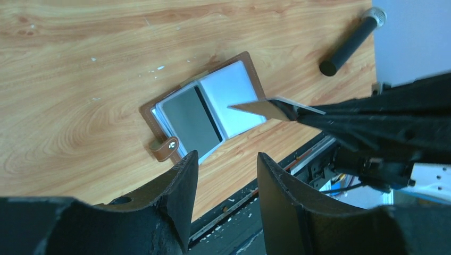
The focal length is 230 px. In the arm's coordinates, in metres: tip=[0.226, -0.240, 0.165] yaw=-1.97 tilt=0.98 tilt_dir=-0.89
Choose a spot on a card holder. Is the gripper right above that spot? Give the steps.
Card holder: at (163, 146)
Where the gripper would land: (152, 136)
Offset right in the image ≈ 0.007 m
Offset up in the image ≈ -0.010 m
Image right, in the arm's axes = (cos(yaw), sin(yaw)) = (cos(-1.97), sin(-1.97)) = (-0.389, -0.921)
Image up, in the arm's axes = (-sin(yaw), cos(yaw)) = (0.921, -0.389)
Move = offset right × image right + offset up × image up = 0.007 × (-0.389, -0.921) + (-0.010) × (0.921, -0.389) = (-0.012, -0.003) m
Goal = tip + move = (0.226, -0.240) + (-0.012, -0.003) = (0.214, -0.243) m
Length of the move = √((-0.012)² + (-0.003)²) = 0.012 m
Lined up (within 0.02 m)? 0.012 < 0.02, so yes
